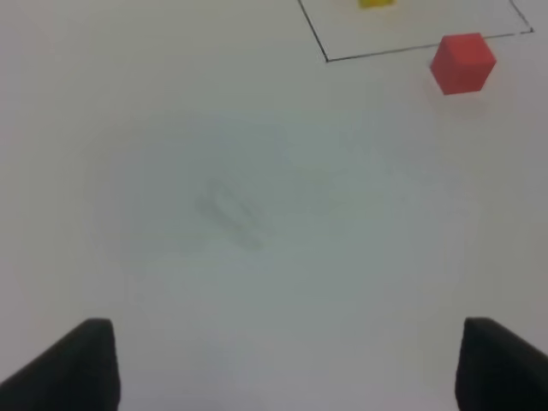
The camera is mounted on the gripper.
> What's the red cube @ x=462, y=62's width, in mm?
57 mm
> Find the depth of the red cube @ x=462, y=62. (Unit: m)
0.437 m
